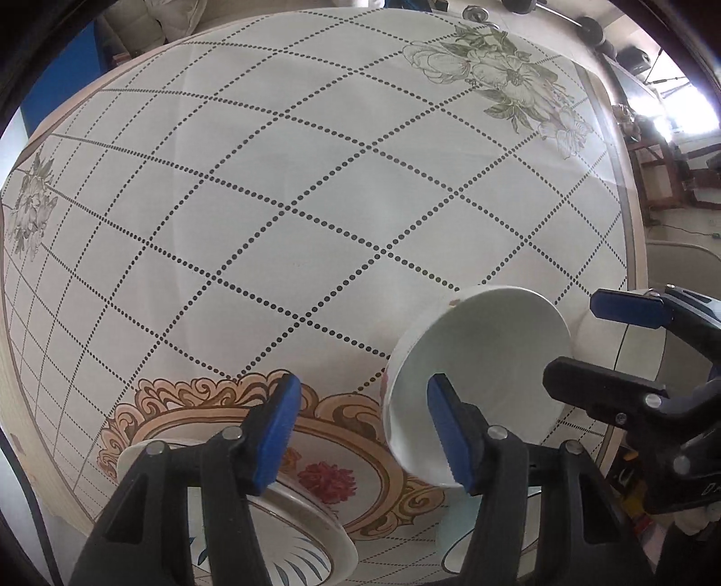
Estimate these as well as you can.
**Figure out the depth difference between the plain white ceramic bowl at (478, 383) and the closer point at (175, 506)
In inches, please.**
4.3 inches.

**Tell me how far it is between the plain white ceramic bowl at (478, 383) and the point at (229, 127). In inches, please.**
9.3 inches.

**How far is the point at (220, 520) away from the point at (496, 393)? In inches, please.**
6.4 inches.

**Ranking the point at (496, 393) and the point at (220, 520) by distance from the camera, which comes out farther?**
The point at (496, 393).

**Need depth of the point at (229, 127) from the camera. In inches, please.**
5.6 inches.

